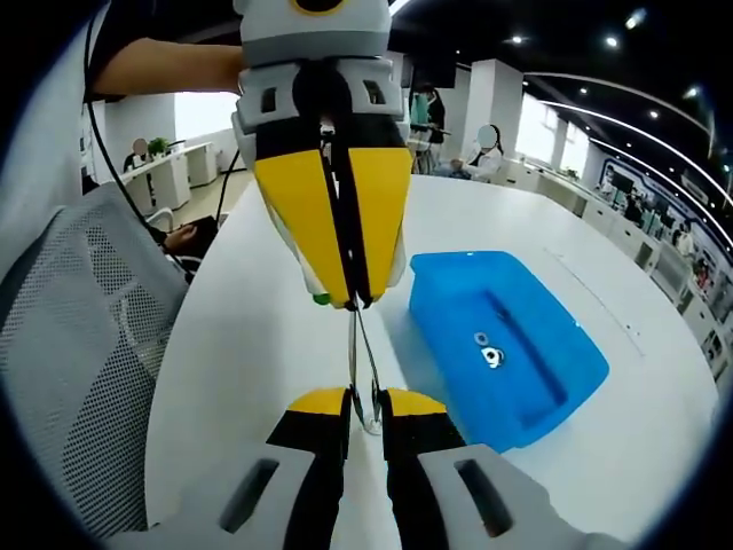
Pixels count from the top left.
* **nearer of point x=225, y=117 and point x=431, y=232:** Point x=431, y=232.
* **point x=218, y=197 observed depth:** 2.553 meters.
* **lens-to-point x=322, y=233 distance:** 0.066 meters.
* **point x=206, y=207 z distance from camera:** 2.297 meters.
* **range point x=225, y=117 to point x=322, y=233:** 4.721 meters.
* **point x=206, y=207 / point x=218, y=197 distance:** 0.334 meters.
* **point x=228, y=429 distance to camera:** 0.118 meters.
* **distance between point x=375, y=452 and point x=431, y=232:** 0.319 meters.
